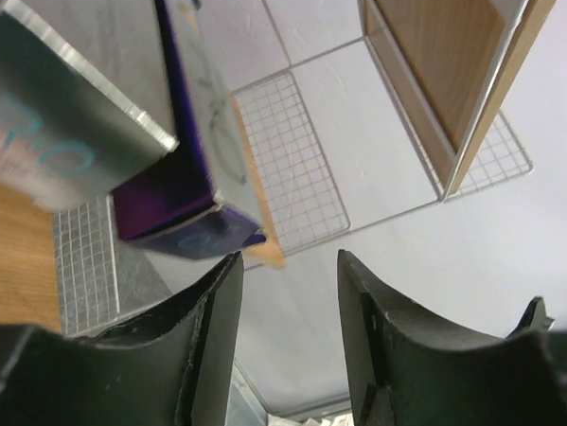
farther from viewpoint pixel <239, 365> vs pixel <190, 241> ... pixel <239, 365>
z offset pixel <496, 329> from pixel <262, 246> (centimeters) ... 44.6
measured depth of pixel <279, 173> (centimeters) ... 56.4
pixel <386, 254> range from camera (centimeters) ... 64.8
lens-to-pixel <483, 309> distance (centimeters) ... 70.4
